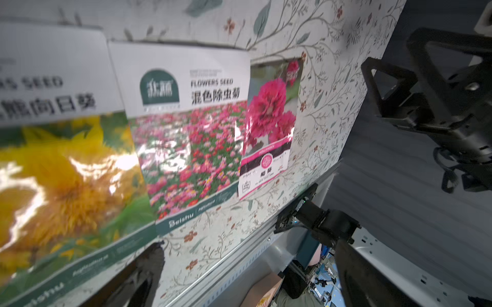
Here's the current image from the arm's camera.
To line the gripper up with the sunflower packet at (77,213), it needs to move 0.120 metres left.
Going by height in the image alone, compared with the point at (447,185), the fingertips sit lower.
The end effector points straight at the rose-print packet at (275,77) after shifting 0.035 metres right and 0.071 metres up.
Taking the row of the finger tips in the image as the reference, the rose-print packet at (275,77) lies above it.
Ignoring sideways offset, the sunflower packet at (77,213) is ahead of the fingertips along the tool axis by 0.029 metres.
